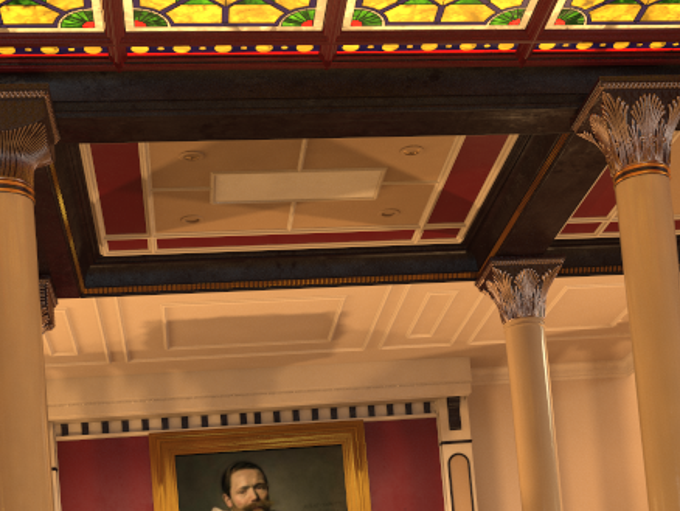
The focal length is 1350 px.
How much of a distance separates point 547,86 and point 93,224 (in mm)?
3941

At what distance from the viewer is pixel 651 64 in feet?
30.3

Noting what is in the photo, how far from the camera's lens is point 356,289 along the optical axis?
13690 mm

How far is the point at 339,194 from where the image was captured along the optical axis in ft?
36.4

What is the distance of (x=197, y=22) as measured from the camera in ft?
27.8

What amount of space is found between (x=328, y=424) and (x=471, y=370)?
78.2 inches

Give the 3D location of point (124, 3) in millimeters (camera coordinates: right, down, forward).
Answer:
(-1206, -1333, 8236)

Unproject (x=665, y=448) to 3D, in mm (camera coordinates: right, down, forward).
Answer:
(2011, 1148, 8236)

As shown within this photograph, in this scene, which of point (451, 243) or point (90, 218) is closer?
point (90, 218)

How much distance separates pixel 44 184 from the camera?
9694mm

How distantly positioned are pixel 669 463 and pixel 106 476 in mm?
9117

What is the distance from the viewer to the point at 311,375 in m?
16.1

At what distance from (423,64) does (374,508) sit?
8.14 meters

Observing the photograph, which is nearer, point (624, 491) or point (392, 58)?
point (392, 58)

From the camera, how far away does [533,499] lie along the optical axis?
11.3m

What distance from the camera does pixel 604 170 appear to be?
11.0m

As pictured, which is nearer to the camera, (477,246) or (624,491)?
(477,246)

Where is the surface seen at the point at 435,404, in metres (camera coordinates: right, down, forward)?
(1.15, 1.77, 16.58)

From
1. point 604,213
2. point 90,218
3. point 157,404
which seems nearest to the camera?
point 90,218

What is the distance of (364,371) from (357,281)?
4124mm

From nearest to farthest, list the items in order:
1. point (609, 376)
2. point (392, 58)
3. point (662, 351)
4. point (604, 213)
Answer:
point (662, 351), point (392, 58), point (604, 213), point (609, 376)

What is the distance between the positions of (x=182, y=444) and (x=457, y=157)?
22.1 ft

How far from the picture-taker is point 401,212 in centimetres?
1153
